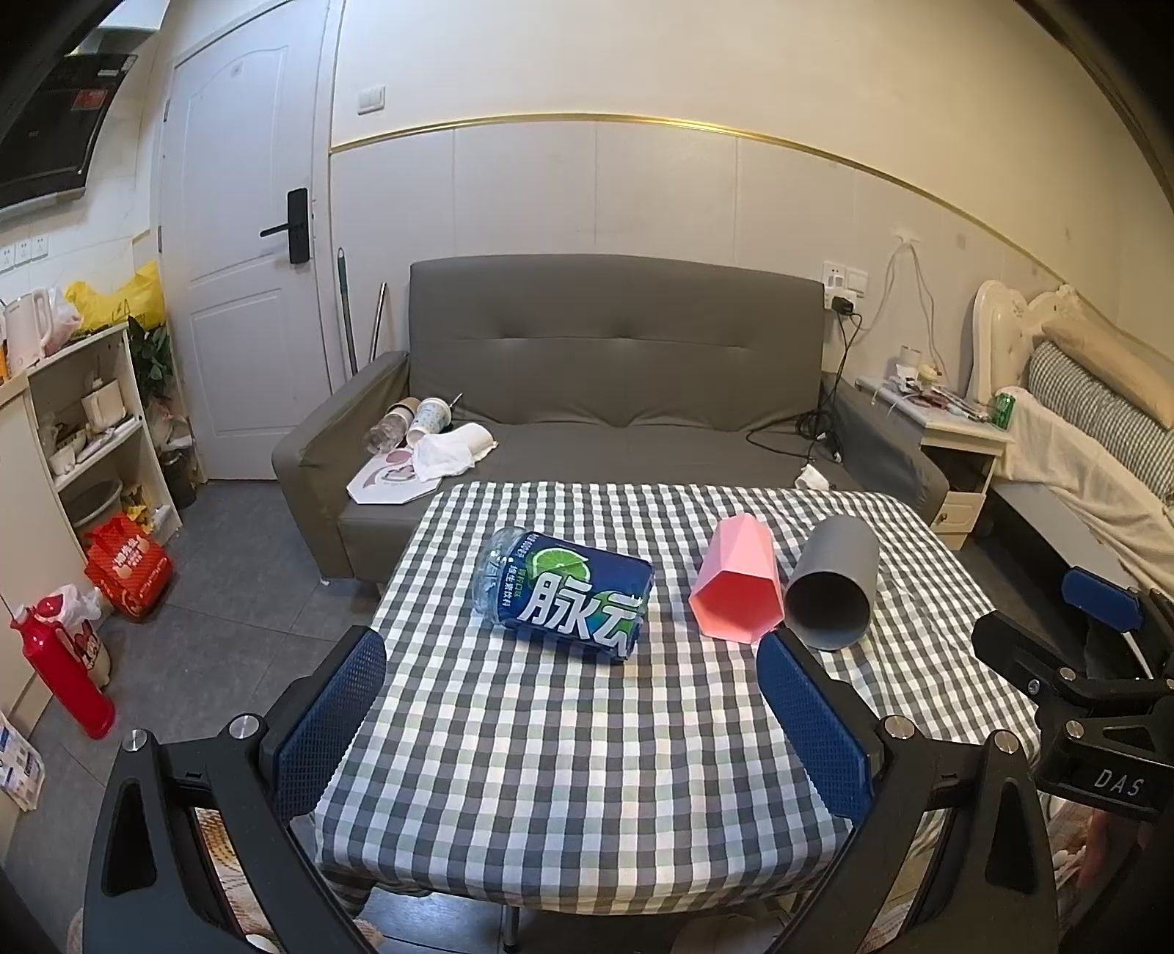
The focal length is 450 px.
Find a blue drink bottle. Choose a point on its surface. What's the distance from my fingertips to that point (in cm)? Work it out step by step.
Where the fingertips would meet: at (568, 620), depth: about 13.1 cm
Blue drink bottle: at (544, 584), depth: about 27.2 cm
Ahead = object depth - fingertip depth = 27.2 - 13.1 = 14.1 cm
Right of the fingertips: about -1.5 cm
Down from the fingertips: about 1.5 cm
Total distance = sqrt(ahead^2 + right^2 + down^2) = sqrt(14.1^2 + (-1.5)^2 + 1.5^2) = 14.3 cm
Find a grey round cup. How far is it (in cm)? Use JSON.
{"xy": [829, 597], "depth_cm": 32.0}
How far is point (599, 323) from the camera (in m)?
1.092
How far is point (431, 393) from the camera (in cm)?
116.4
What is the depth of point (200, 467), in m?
1.465
